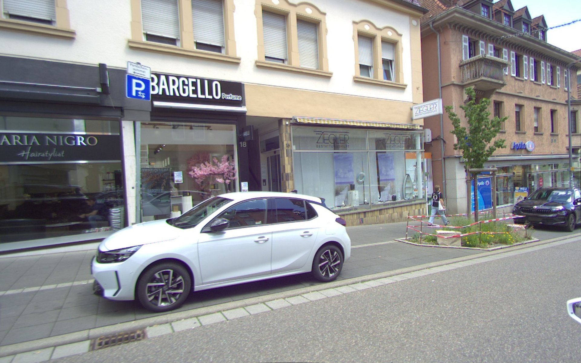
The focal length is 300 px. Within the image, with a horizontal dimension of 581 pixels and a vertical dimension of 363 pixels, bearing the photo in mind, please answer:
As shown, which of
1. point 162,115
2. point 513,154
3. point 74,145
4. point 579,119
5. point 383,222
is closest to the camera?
point 74,145

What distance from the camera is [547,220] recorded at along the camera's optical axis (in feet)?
35.5

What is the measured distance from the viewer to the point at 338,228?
5119mm

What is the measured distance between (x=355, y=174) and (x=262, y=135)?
162 inches

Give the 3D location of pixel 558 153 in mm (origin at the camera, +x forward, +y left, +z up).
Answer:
(20827, -18601, 2027)

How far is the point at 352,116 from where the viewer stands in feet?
37.6

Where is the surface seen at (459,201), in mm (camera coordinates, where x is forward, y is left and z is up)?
(15055, -8433, -879)

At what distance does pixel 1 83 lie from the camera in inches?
250

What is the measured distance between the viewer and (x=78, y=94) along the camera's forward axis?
688cm

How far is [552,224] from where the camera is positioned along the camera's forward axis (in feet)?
38.3

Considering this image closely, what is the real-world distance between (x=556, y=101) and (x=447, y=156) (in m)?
13.4

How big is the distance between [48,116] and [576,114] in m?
37.1

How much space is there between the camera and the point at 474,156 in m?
8.96

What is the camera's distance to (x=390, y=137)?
532 inches

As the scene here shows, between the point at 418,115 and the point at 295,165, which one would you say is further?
the point at 418,115

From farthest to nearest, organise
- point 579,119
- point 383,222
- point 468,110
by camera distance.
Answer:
1. point 579,119
2. point 383,222
3. point 468,110

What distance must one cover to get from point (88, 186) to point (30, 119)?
462cm

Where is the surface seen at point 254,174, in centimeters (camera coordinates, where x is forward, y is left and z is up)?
(1202, 156, 34)

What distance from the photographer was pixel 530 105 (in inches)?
755

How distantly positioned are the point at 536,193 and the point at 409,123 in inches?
245

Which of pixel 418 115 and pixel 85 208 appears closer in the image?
pixel 85 208

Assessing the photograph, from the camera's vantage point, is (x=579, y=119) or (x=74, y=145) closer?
(x=74, y=145)

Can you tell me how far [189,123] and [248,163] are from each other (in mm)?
3892
